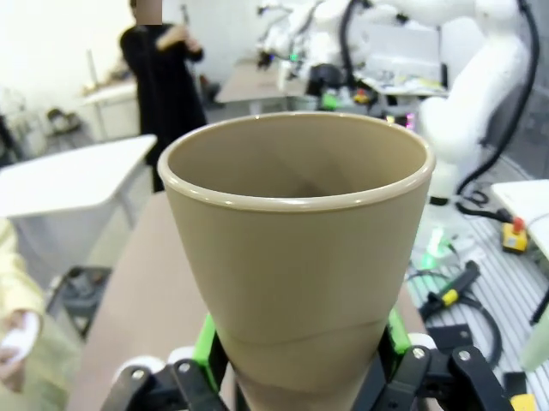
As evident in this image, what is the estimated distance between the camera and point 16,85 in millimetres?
3440

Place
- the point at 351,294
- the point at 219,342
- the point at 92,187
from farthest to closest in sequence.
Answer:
the point at 92,187 → the point at 219,342 → the point at 351,294

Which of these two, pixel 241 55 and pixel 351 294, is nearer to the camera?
pixel 351 294

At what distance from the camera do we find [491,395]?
6.3 centimetres

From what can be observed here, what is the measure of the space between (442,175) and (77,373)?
0.874 meters

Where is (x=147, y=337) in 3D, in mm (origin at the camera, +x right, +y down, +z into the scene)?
(-221, 222, 485)

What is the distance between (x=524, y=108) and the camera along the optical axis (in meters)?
0.478

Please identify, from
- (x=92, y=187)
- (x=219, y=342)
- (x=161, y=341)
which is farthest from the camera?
(x=92, y=187)

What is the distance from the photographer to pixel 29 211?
36.36 inches

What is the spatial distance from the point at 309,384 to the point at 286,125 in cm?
9.3

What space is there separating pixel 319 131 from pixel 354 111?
78.25 inches

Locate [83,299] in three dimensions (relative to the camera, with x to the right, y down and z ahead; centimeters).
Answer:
(-80.4, 37.5, 111.8)

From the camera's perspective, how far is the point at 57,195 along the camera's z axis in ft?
3.256

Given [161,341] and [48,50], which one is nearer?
[161,341]

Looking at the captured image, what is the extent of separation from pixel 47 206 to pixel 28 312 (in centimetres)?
65.8

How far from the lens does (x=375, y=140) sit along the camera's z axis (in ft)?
0.336

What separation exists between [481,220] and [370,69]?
1.601 meters

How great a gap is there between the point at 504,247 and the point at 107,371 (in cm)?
104.4

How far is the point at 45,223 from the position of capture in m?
2.343

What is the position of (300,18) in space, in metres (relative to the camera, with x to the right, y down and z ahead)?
(0.172, -1.230, 1.731)

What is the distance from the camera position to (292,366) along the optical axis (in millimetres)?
88

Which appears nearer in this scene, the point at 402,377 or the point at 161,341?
the point at 402,377

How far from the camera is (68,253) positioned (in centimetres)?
198.3
